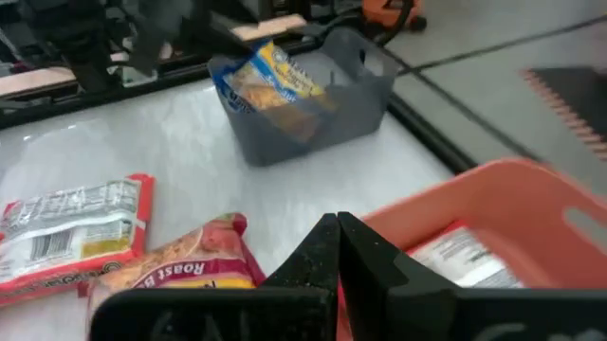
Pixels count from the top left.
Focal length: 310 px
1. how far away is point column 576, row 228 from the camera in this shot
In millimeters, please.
roughly 216 millimeters
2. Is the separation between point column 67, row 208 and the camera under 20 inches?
yes
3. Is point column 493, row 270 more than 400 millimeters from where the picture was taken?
no
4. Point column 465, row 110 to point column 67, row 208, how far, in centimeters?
roughly 189 centimeters
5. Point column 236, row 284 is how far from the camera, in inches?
roughly 8 inches
